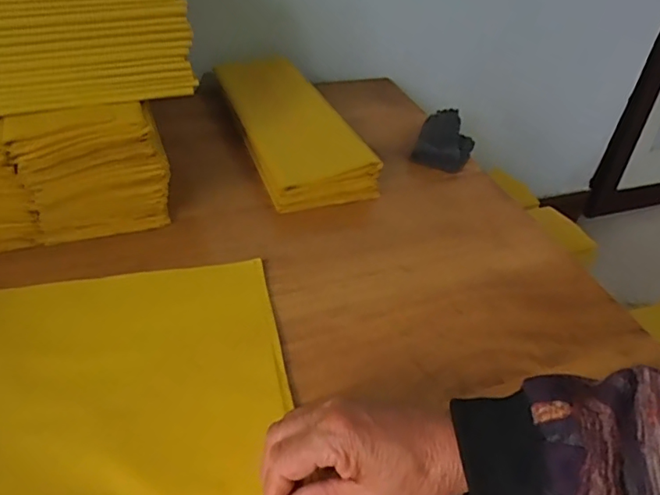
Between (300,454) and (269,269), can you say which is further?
(269,269)

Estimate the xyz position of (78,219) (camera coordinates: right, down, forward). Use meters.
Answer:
(-0.249, -0.027, 0.531)

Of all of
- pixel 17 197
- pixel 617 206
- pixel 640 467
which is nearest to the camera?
pixel 640 467

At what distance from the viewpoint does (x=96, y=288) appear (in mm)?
479

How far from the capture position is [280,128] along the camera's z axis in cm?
65.2

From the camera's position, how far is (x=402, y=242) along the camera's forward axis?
578mm

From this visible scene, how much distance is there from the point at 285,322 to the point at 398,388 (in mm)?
116

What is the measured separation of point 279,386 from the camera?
0.419m

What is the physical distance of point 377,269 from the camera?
21.38 inches

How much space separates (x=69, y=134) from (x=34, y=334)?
0.565 ft

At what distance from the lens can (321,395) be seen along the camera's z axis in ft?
1.379

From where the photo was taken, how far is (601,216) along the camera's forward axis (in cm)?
143.2

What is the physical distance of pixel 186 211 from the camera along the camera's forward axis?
1.942 ft

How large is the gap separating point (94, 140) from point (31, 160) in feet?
0.189

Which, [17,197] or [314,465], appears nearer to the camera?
[314,465]

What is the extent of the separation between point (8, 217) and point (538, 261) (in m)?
0.525

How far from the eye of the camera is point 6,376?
40.1 cm

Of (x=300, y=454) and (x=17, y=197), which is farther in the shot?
(x=17, y=197)

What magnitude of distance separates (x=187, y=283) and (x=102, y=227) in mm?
126

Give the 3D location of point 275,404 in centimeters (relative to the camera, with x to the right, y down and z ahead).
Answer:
(-4.2, 11.8, 40.4)

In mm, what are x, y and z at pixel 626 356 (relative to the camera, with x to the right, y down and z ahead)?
(266, 98, 480)

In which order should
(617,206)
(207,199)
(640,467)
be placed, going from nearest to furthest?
(640,467) < (207,199) < (617,206)

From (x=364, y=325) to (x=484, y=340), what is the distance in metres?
0.107
